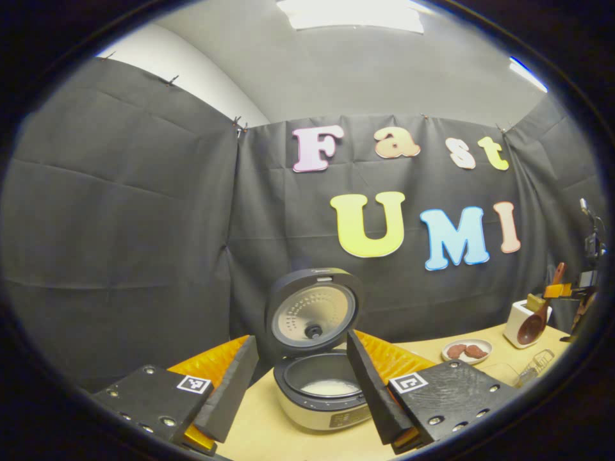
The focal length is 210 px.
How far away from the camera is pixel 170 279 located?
65.6cm

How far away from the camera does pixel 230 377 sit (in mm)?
82

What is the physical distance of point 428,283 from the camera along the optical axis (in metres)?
0.80

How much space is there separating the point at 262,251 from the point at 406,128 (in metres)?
1.17

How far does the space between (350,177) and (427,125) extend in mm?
702

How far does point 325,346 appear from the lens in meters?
0.44

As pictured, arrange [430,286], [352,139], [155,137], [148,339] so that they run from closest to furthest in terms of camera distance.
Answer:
[148,339] < [155,137] < [430,286] < [352,139]

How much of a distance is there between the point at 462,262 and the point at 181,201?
1.34 meters

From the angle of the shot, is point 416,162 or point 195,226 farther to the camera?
point 416,162

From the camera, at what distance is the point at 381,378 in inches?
3.19

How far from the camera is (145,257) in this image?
22.46 inches

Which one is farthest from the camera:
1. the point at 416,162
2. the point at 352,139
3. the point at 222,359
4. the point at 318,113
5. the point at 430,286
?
the point at 318,113

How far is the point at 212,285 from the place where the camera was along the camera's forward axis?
85.9 centimetres

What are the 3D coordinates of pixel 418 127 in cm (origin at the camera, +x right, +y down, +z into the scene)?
(68.7, -72.1, 98.1)

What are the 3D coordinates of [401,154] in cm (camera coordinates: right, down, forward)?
(51.4, -47.0, 96.4)

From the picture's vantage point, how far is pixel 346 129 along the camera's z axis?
3.557ft

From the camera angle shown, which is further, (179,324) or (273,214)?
(273,214)

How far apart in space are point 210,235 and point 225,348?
893mm

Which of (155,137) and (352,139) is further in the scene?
(352,139)

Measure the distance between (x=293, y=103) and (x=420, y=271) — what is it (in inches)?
116.75

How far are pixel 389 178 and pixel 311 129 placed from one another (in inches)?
23.40

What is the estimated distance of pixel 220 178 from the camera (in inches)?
39.86

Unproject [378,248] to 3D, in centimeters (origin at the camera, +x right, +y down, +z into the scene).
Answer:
(31.9, 9.3, 88.0)
